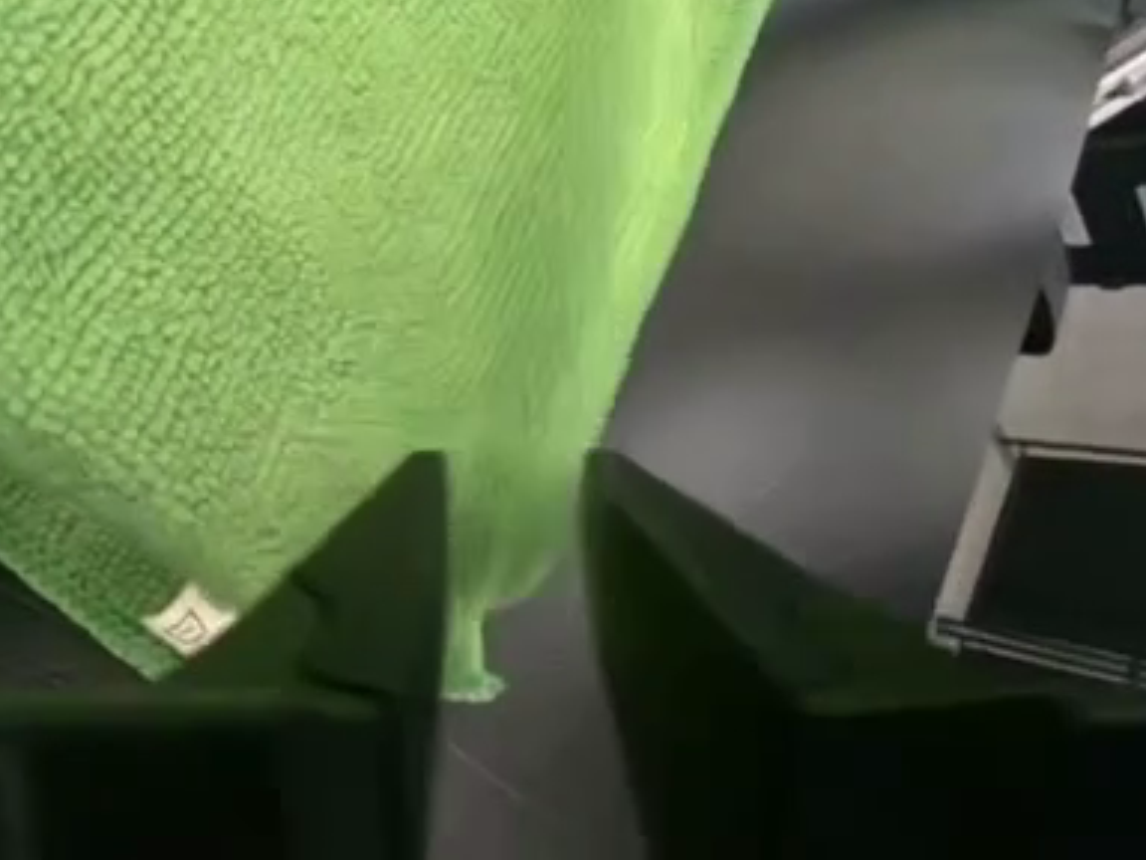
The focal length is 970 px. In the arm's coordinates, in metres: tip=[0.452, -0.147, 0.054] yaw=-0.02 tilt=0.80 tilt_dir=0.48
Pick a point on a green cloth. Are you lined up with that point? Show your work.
Green cloth: at (120, 123)
Going straight down, the gripper lands at: (291, 461)
Offset right in the image: about -0.027 m
Offset up in the image: about 0.046 m
Image right, in the arm's axes = (cos(yaw), sin(yaw)) = (cos(-0.02), sin(-0.02)) = (1.000, -0.020)
Image up, in the arm's axes = (-sin(yaw), cos(yaw)) = (0.020, 1.000)
Move = offset right * image right + offset up * image up = -0.027 * (1.000, -0.020) + 0.046 * (0.020, 1.000) = (-0.026, 0.047) m
Target = tip + move = (0.452, -0.147) + (-0.026, 0.047) = (0.426, -0.100) m
Length of the move = sqrt((-0.026)^2 + 0.047^2) = 0.054 m
Lined up (within 0.02 m)? 0.054 >= 0.02, so no
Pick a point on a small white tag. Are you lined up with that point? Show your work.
Small white tag: at (195, 610)
Going straight down, the gripper lands at: (291, 461)
Offset right in the image: about -0.018 m
Offset up in the image: about -0.018 m
Image right, in the arm's axes = (cos(yaw), sin(yaw)) = (cos(-0.02), sin(-0.02)) = (1.000, -0.020)
Image up, in the arm's axes = (-sin(yaw), cos(yaw)) = (0.020, 1.000)
Move = offset right * image right + offset up * image up = -0.018 * (1.000, -0.020) + (-0.018) * (0.020, 1.000) = (-0.018, -0.018) m
Target = tip + move = (0.452, -0.147) + (-0.018, -0.018) = (0.434, -0.165) m
Length of the move = sqrt((-0.018)^2 + (-0.018)^2) = 0.025 m
Lined up (within 0.02 m)? 0.025 >= 0.02, so no
